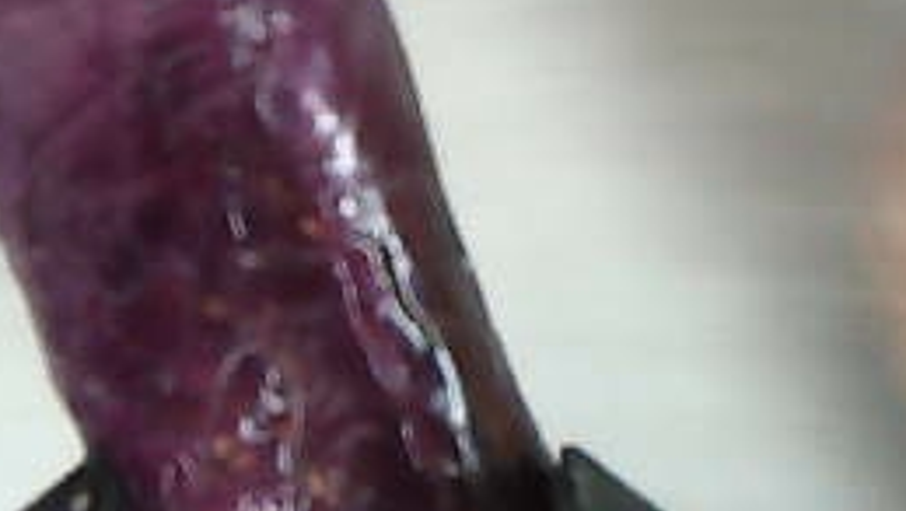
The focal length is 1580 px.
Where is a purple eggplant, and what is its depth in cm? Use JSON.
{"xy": [246, 323], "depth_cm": 11.7}
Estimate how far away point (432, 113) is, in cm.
28.2
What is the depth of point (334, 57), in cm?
11.8
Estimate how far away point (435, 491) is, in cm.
11.6
